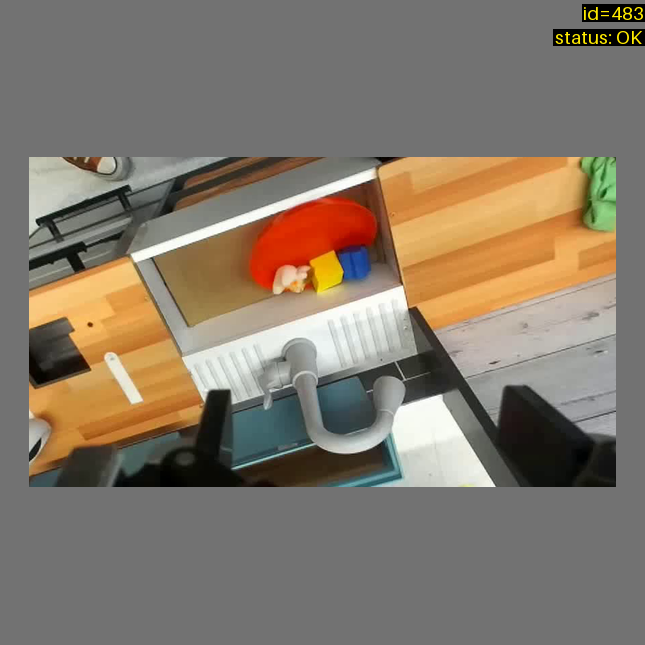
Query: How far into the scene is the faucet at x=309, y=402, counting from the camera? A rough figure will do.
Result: 0.65 metres
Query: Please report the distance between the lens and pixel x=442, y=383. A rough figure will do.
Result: 0.65 metres
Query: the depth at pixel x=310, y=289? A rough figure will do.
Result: 0.76 metres
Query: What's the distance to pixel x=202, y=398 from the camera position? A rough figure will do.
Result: 0.75 metres
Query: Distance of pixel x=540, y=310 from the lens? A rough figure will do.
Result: 0.73 metres
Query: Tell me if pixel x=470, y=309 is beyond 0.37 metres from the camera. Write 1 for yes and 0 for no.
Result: 1
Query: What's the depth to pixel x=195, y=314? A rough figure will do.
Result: 0.77 metres
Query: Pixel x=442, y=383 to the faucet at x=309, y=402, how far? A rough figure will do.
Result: 0.17 metres
